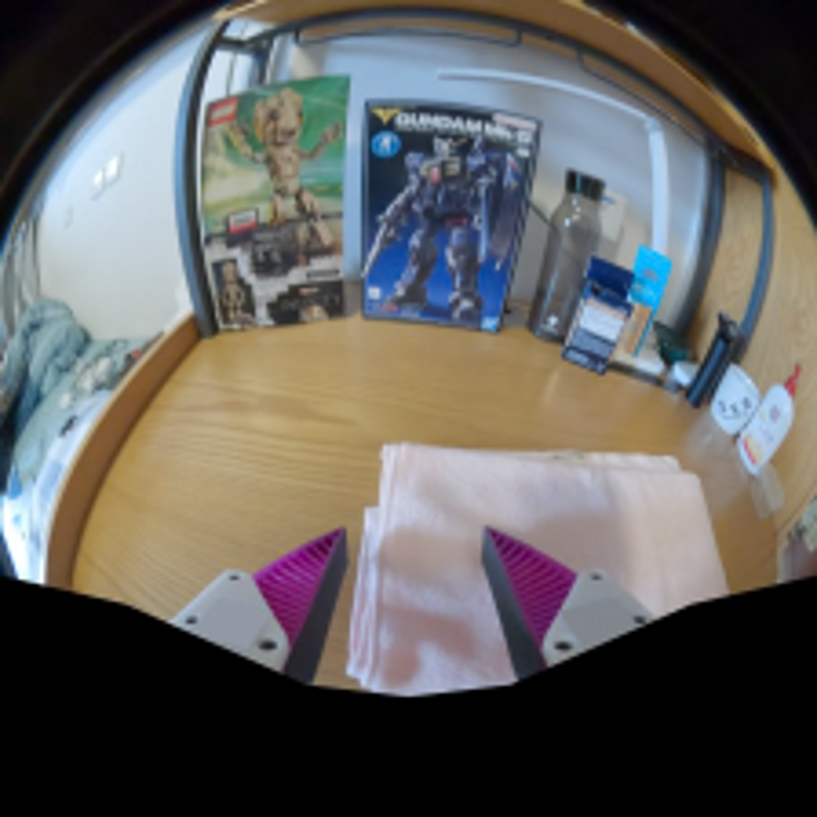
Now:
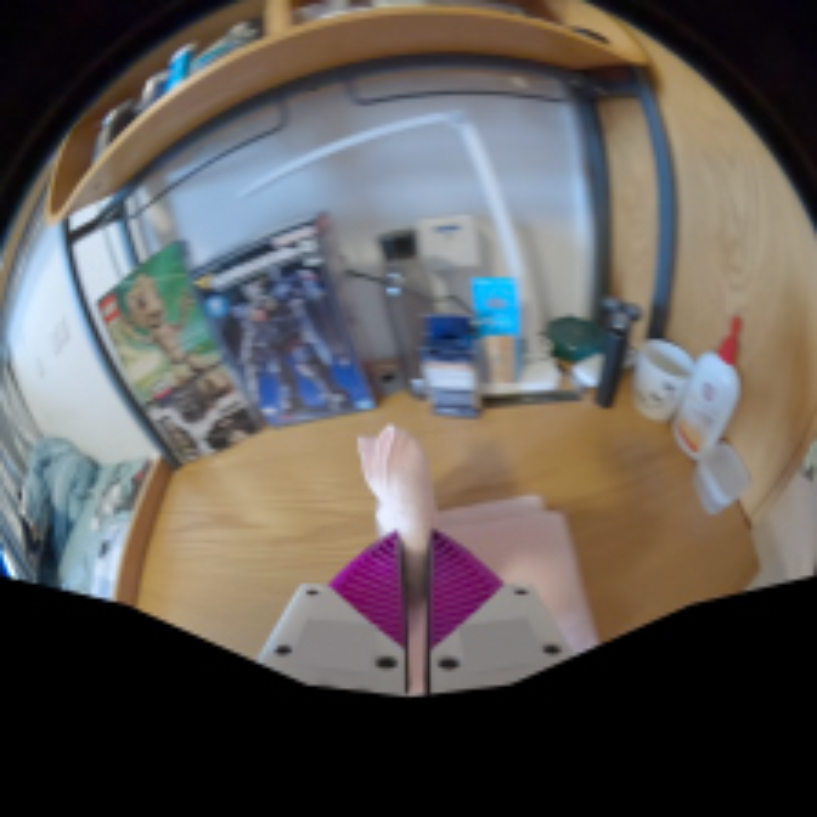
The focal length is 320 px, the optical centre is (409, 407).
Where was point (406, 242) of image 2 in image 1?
[594, 185]
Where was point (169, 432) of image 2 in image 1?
[223, 282]
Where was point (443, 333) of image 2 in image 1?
[601, 280]
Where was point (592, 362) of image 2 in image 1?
[687, 365]
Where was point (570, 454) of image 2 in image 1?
[678, 433]
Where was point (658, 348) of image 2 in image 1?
[737, 371]
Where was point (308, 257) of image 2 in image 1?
[520, 146]
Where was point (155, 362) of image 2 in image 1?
[252, 186]
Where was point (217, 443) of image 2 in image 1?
[281, 314]
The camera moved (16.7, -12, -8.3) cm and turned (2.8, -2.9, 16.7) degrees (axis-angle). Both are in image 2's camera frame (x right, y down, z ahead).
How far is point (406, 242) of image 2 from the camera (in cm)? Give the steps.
Match in image 1: (594, 185)
Lens distortion: too large to triangulate
Depth by eye ~ 36.7 cm
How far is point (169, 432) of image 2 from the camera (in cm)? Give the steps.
Match in image 1: (223, 282)
Lens distortion: too large to triangulate
Depth by eye ~ 46.0 cm
